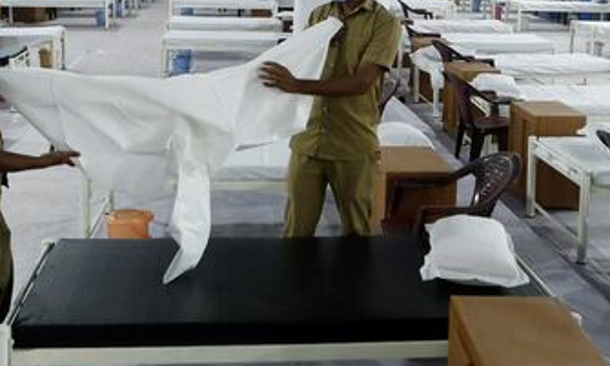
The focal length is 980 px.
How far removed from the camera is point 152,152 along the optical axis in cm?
372

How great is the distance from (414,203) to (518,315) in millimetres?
2292

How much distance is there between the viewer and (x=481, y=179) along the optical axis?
14.9ft

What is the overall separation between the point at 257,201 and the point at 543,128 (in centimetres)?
194

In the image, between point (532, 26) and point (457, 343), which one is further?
point (532, 26)

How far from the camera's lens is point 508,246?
360 centimetres

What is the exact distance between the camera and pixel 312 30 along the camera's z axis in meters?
4.05

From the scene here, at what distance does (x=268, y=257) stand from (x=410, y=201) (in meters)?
1.56

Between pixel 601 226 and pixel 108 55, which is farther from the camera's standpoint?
pixel 108 55

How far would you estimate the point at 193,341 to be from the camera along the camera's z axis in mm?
3207

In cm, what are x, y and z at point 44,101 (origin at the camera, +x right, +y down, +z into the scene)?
(-95, -30, 359)

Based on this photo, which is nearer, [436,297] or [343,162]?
[436,297]

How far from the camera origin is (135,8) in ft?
68.3

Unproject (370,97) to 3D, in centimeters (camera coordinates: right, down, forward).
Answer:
(27, -36, 409)

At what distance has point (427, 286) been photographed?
3529mm

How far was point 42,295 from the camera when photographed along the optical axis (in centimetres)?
344

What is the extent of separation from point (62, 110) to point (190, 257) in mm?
716

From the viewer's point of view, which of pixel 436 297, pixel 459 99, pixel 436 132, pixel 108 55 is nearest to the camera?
pixel 436 297

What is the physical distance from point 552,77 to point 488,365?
666 cm

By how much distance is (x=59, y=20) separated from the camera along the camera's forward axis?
736 inches

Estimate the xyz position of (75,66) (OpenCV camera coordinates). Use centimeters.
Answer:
(-294, -150, 1263)

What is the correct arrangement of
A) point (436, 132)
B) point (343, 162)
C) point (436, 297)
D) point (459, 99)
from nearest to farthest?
point (436, 297) < point (343, 162) < point (459, 99) < point (436, 132)

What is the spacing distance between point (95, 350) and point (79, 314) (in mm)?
148
